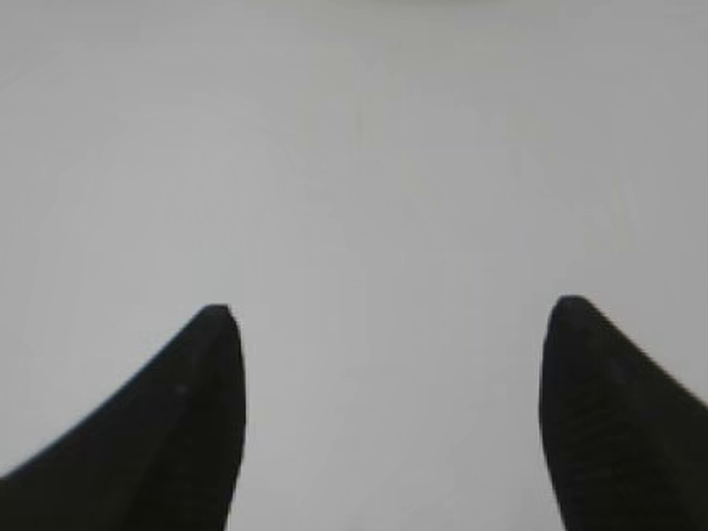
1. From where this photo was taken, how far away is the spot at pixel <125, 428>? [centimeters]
8.8 centimeters
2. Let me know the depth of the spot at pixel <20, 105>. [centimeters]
46.0 centimeters
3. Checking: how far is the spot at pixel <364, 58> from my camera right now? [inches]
18.5 inches
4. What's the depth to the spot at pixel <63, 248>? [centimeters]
40.2 centimeters
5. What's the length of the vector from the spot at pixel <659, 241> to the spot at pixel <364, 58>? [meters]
0.201 meters
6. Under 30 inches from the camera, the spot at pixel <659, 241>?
yes
